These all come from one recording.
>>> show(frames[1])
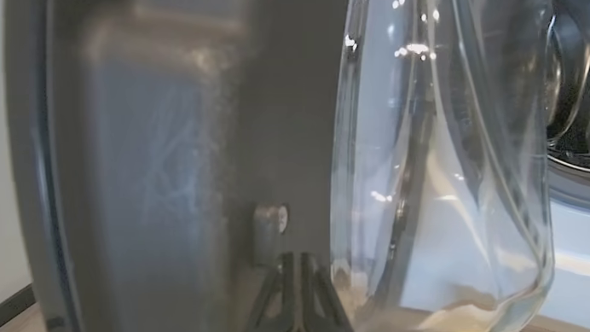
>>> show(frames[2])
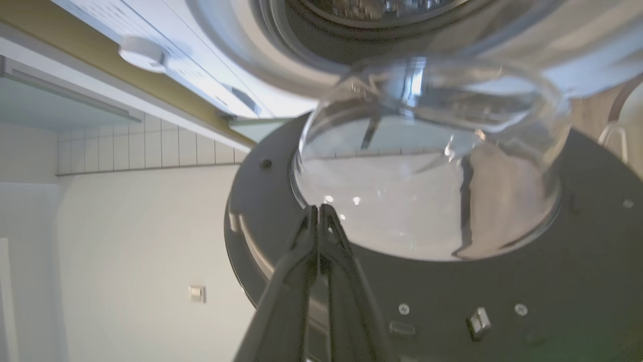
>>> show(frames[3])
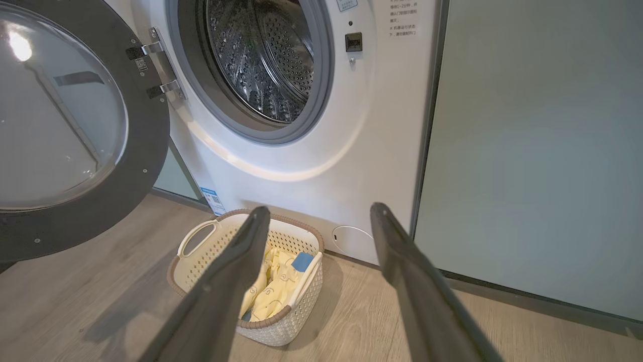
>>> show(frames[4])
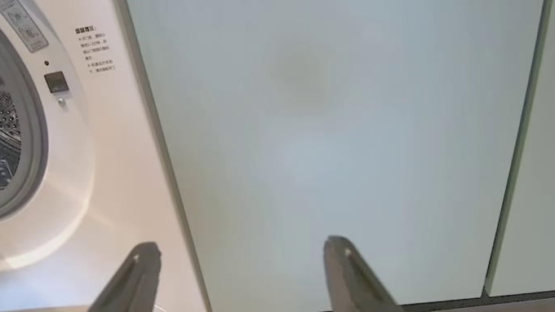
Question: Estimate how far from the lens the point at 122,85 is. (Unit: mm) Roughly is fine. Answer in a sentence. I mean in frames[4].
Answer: The point at 122,85 has a depth from the camera of 436 millimeters.

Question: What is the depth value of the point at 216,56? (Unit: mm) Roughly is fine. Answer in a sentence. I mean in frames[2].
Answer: From where the picture was taken, the point at 216,56 is about 325 millimeters away.

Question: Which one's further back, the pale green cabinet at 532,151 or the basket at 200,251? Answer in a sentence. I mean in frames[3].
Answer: Between the pale green cabinet at 532,151 and the basket at 200,251, the greater distance from the camera belongs to the basket.

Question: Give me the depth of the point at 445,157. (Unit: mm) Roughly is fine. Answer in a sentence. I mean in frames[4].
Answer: The depth at the point at 445,157 is 505 millimeters.

